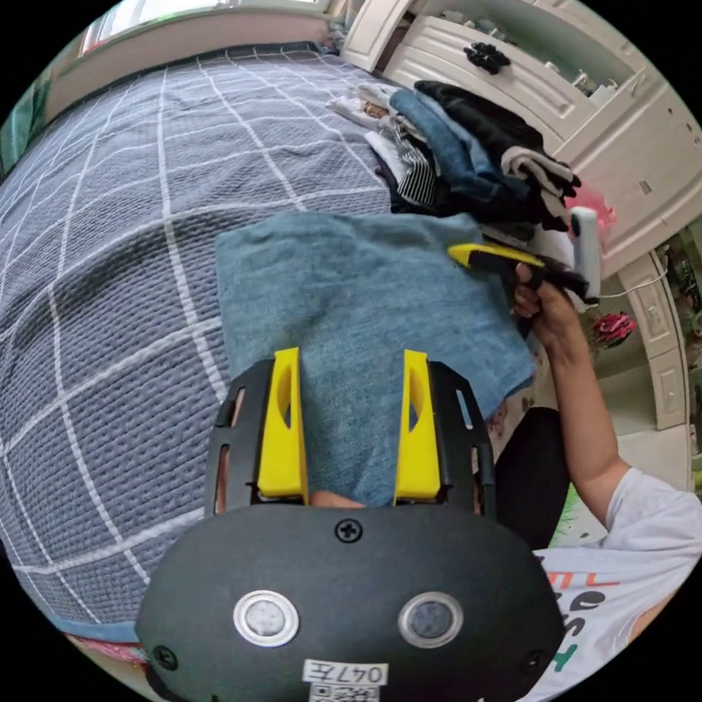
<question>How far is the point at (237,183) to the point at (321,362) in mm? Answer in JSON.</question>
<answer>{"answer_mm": 287}</answer>
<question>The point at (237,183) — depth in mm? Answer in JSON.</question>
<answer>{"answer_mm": 252}</answer>
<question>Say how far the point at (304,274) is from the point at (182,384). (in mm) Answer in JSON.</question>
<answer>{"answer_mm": 142}</answer>
